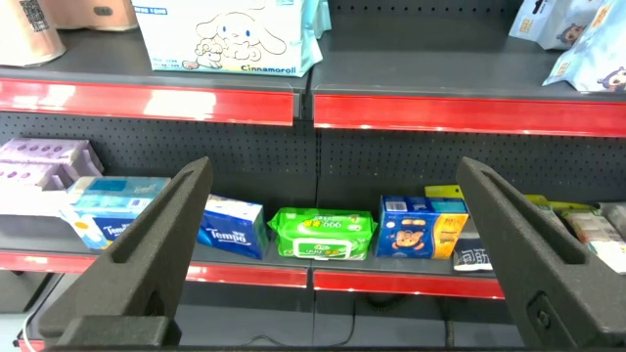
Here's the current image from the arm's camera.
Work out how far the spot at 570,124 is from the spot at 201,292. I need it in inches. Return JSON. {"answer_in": 38.1}
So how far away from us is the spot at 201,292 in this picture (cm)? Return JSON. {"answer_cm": 97.6}
